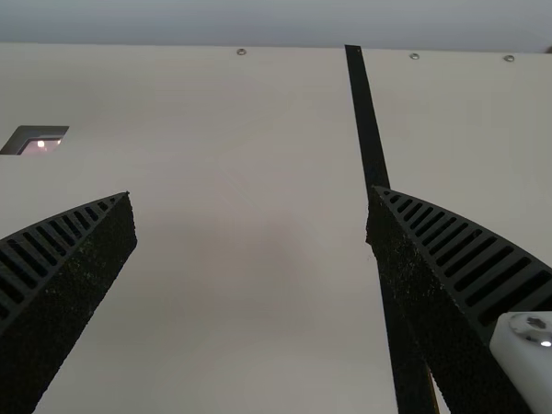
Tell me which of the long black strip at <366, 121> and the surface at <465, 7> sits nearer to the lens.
The long black strip at <366, 121>.
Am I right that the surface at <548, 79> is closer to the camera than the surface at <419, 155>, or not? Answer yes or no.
No.
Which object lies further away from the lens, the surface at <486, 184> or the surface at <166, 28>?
The surface at <166, 28>.
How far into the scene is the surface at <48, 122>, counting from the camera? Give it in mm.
430 mm.
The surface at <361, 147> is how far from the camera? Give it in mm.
407 mm.
